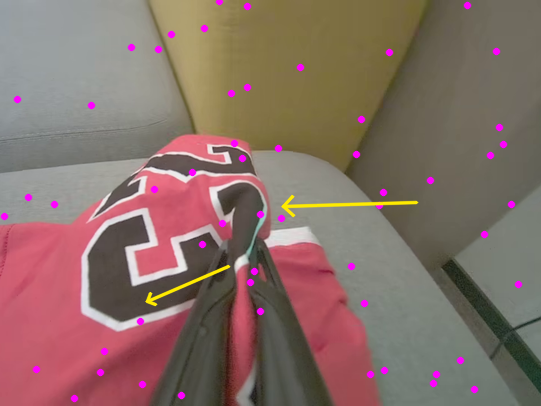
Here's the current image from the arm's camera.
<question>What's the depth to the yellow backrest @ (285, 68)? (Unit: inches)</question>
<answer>It's 14.8 inches away.</answer>
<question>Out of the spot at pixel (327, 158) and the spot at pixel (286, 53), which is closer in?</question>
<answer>The spot at pixel (286, 53) is nearer.</answer>
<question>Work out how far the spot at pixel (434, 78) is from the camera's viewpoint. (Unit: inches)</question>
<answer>Roughly 16.9 inches.</answer>
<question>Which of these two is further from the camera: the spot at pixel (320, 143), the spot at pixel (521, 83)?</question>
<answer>The more distant is the spot at pixel (320, 143).</answer>
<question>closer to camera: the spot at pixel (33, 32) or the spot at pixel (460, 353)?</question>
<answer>Closer: the spot at pixel (460, 353)</answer>
